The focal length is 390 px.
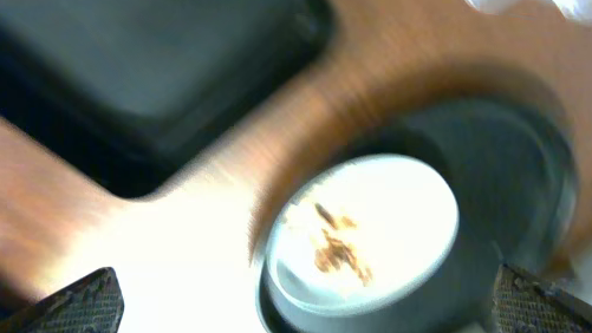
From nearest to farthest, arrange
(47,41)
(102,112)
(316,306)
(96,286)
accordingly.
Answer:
(96,286) → (47,41) → (102,112) → (316,306)

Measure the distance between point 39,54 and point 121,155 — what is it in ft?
0.266

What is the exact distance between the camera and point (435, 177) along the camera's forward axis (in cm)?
35.5

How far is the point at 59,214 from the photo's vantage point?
30.1cm

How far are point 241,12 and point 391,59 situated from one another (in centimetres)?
12.0

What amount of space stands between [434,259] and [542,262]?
0.574ft

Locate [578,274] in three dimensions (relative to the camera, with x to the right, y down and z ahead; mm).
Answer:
(374, 144, 494)

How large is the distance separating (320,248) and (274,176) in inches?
3.49

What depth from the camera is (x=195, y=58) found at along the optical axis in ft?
0.856

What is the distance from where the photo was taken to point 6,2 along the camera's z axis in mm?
223

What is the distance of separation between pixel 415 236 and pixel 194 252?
215 millimetres

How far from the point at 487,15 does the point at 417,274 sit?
27.5 cm

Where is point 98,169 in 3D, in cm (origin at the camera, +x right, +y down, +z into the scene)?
(-13.0, 0.2, 25.9)

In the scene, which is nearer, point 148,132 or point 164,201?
point 148,132

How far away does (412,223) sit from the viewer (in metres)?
0.376

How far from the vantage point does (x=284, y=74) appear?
0.266 meters

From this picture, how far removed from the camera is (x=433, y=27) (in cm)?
28.7

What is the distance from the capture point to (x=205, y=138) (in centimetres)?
27.6

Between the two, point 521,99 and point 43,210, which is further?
point 521,99

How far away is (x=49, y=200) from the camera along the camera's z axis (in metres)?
0.294

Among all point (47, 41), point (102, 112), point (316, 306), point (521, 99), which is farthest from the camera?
point (316, 306)

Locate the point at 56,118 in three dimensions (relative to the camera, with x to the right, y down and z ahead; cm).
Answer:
(-15.5, -3.1, 25.3)

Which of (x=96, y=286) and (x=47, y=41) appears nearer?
(x=96, y=286)
